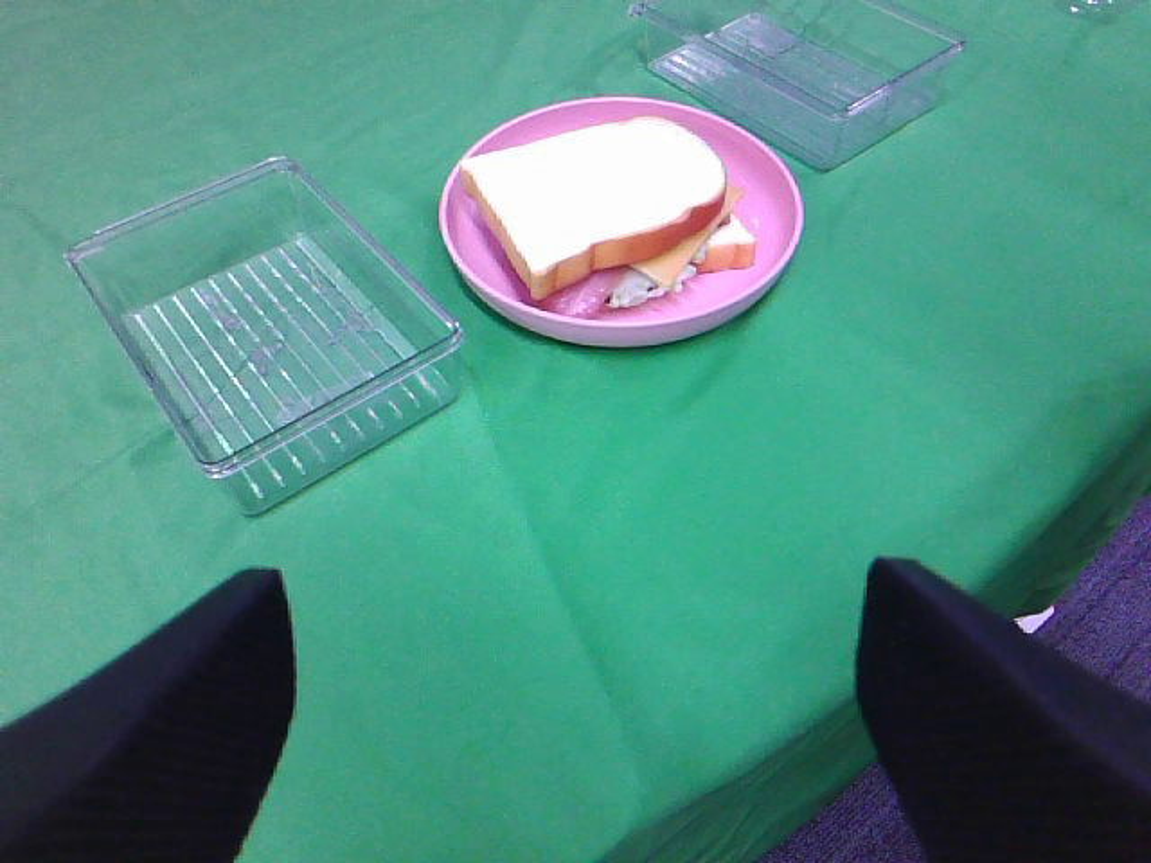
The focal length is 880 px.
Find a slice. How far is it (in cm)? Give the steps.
Position in the image: (581, 202)
Opposite edges: (493, 232), (711, 151)
Span in pixels = sqrt((711 - 493)**2 + (232 - 151)**2) = 233 px
Physical span ~ 13.6 cm
Distance from the camera = focal length * physical span / span in pixels = 880 * 13.6 / 233 = 51.4 cm
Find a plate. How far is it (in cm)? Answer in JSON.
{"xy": [713, 297], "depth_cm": 50.1}
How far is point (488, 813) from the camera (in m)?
0.335
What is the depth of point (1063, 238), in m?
0.537
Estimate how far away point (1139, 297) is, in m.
0.505
